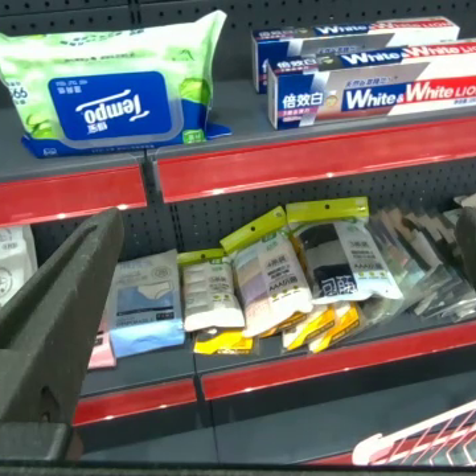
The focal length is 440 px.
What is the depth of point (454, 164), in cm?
86.9
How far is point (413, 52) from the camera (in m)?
0.42
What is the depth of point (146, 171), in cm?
41.5
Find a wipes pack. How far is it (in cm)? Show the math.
Location: (103, 86)
Endpoints: (99, 32), (103, 151)
Size in pixels = √((103 − 99)² + (151 − 32)²) = 119 px
Physical size ≈ 10.1 cm
Distance = focal length × physical size / size in pixels = 440 × 10.1 / 119 = 37.3 cm
